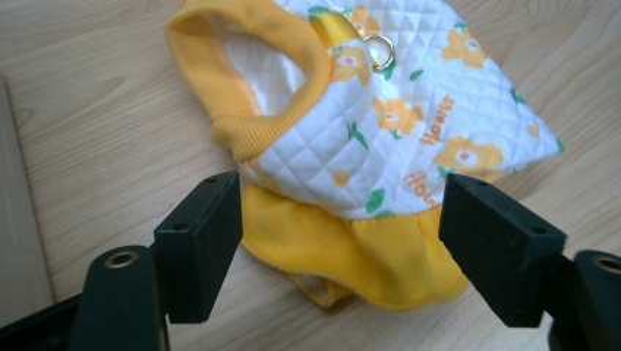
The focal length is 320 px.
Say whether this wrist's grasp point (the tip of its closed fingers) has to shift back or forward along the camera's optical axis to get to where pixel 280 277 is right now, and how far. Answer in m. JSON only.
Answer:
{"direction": "forward", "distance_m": 0.027}

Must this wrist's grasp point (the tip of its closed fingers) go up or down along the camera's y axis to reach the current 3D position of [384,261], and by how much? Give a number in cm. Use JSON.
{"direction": "down", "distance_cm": 2.4}

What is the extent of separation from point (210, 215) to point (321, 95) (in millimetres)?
77

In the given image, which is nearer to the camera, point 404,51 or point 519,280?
point 519,280

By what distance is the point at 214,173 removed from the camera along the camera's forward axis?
0.163 m

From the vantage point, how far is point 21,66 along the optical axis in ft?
0.626

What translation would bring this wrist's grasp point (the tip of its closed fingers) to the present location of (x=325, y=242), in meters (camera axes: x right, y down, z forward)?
(-0.003, 0.021, 0.022)

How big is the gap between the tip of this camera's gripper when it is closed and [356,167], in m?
0.020

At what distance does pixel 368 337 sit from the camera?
0.432 feet

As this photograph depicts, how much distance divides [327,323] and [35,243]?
131 mm

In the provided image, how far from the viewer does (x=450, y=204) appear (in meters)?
0.093

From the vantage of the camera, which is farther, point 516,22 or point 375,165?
point 516,22

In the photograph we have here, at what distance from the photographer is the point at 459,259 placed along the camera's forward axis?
0.298 feet

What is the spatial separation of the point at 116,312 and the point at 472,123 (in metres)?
0.152

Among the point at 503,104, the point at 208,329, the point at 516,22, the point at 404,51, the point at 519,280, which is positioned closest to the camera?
the point at 519,280

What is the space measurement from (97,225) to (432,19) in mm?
204

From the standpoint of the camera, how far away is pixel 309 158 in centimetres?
12.5

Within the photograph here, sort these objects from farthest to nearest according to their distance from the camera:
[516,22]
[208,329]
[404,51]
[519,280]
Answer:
[516,22]
[404,51]
[208,329]
[519,280]

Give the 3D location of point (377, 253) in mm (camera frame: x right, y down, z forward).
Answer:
(25, 29, 119)

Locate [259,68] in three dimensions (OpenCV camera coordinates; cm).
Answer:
(-2.8, -5.9, 17.3)

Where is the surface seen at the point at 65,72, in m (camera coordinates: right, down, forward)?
(-0.148, -0.063, 0.190)

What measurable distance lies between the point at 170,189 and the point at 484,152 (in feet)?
0.487

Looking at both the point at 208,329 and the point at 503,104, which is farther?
the point at 503,104

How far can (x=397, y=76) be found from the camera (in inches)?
7.08

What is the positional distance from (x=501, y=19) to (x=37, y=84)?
309 mm

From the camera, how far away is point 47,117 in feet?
0.573

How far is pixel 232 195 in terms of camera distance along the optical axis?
92 mm
